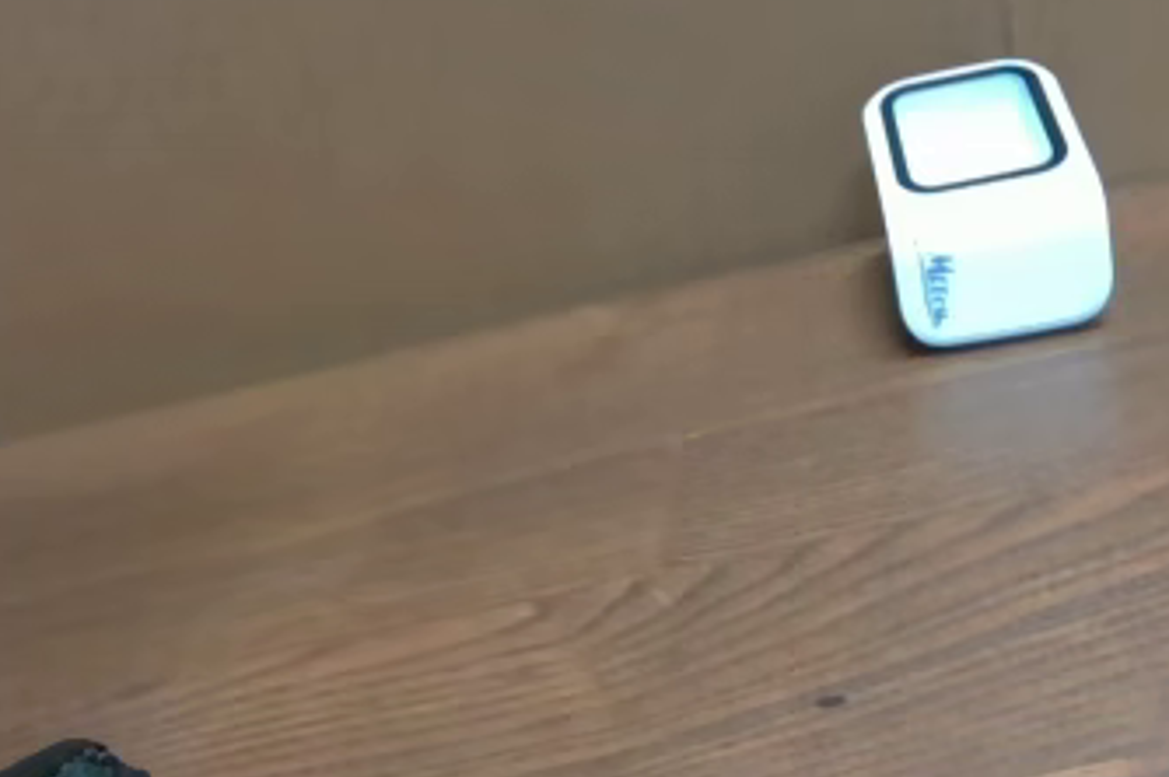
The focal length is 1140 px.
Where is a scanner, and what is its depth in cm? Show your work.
Location: (988, 204)
Opposite edges: (884, 222), (1101, 183)
Size in pixels = √((1101 − 884)² + (222 − 183)²) = 220 px
Real size ≈ 9.0 cm
Depth = focal length × real size / size in pixels = 1140 × 9.0 / 220 = 46.6 cm
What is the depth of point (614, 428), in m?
0.51
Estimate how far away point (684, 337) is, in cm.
56.8
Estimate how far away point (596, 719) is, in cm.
35.0
